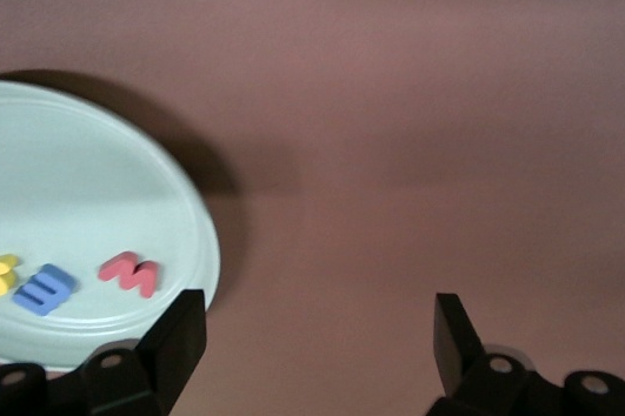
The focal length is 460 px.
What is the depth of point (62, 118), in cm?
24.0
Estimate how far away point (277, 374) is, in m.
0.348
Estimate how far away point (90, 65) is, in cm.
23.3
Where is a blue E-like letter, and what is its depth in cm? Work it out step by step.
Location: (46, 288)
Edges: (31, 276), (59, 304)
Size in the image = sqrt((59 - 31)^2 + (304 - 276)^2) = 40 px
Physical size ≈ 2.5 cm
Depth = focal length * physical size / size in the image = 460 * 2.5 / 40 = 28.8 cm
